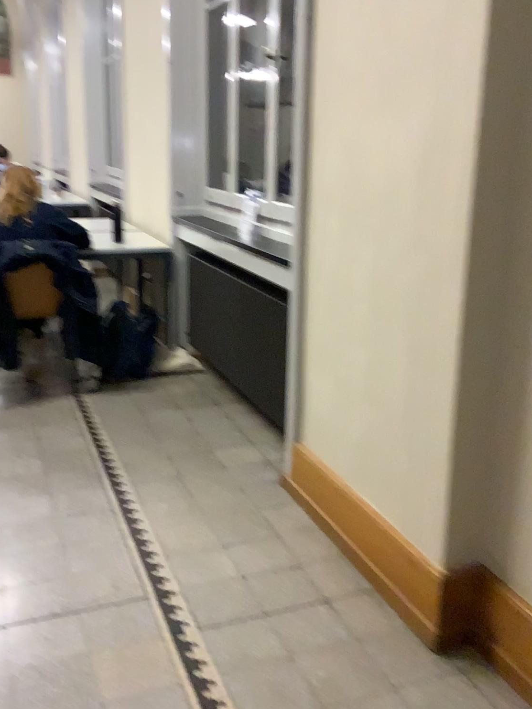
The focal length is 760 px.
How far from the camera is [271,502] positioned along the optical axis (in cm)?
289

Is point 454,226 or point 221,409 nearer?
point 454,226

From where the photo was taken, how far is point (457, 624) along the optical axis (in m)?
2.11

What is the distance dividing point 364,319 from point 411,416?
36cm

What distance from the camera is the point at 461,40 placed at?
178 centimetres

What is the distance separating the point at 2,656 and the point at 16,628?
0.12 metres

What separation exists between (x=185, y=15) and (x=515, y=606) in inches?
145

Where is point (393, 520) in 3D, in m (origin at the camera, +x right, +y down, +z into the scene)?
(0.38, 0.49, 2.28)

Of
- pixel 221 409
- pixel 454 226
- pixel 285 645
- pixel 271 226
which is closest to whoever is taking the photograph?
pixel 454 226

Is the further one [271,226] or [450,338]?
[271,226]

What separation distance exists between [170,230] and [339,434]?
2.30 meters

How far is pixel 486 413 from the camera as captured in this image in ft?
6.55

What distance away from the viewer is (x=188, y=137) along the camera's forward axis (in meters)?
4.33

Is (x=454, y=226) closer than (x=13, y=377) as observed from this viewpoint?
Yes

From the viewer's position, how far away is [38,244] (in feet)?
12.8

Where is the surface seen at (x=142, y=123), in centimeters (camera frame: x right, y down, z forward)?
(-78, -146, 475)

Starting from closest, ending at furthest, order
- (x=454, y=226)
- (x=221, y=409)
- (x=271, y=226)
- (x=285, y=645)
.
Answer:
1. (x=454, y=226)
2. (x=285, y=645)
3. (x=271, y=226)
4. (x=221, y=409)

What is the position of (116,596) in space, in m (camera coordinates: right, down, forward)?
(-0.44, 0.72, 2.29)

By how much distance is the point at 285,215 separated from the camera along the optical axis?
3.17 metres

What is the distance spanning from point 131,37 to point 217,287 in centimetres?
203

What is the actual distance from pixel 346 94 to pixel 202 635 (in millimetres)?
1646

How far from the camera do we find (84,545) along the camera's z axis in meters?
2.56

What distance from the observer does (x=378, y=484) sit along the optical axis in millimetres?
2339
